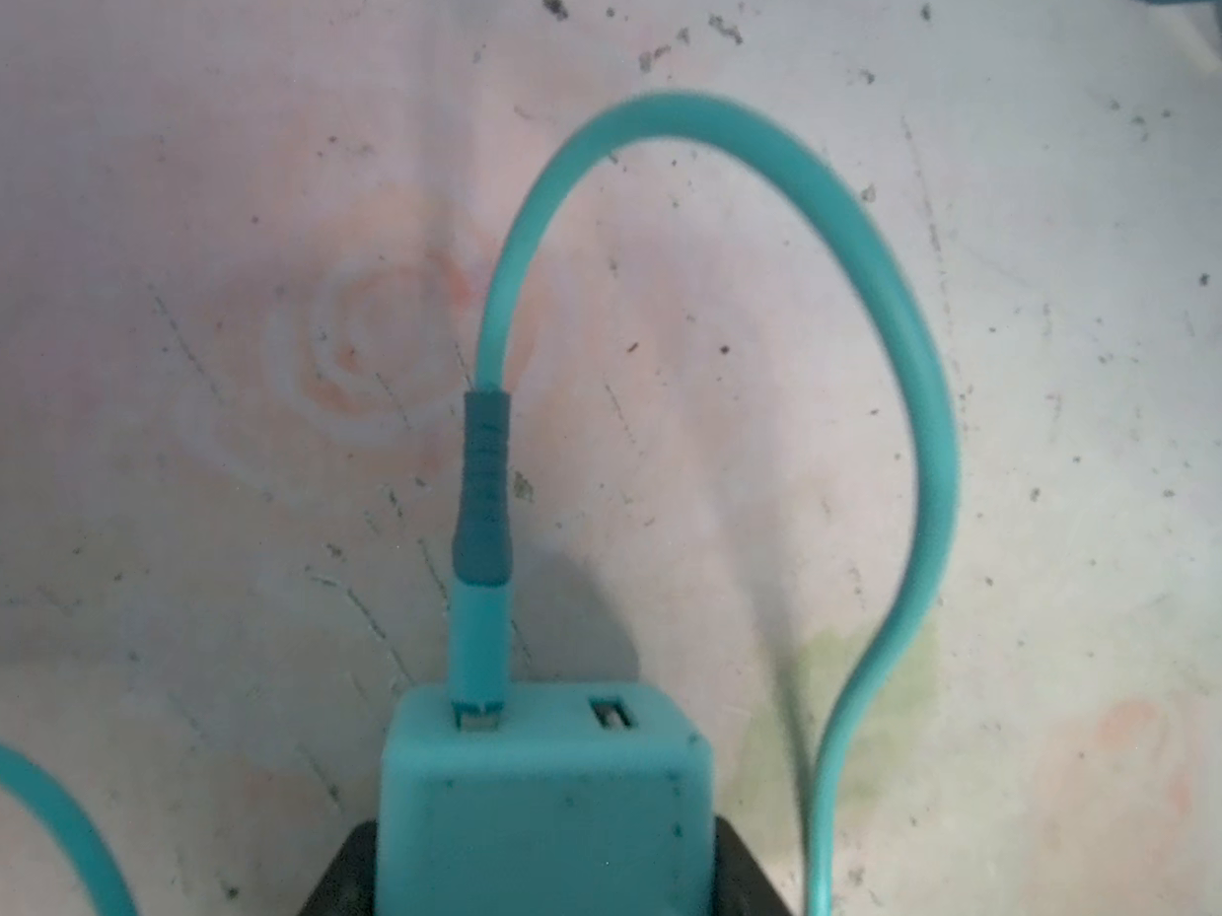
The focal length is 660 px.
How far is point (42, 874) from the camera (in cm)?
9.0
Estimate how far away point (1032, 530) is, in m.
0.114
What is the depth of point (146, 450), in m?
0.090
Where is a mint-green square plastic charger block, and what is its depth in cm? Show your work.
Location: (544, 823)
Endpoints: (378, 843), (714, 843)
Apparent size = 714 − 378 = 336 px
Actual size ≈ 3.9 cm
Distance = focal length × actual size ÷ apparent size = 660 × 3.9 ÷ 336 = 7.7 cm
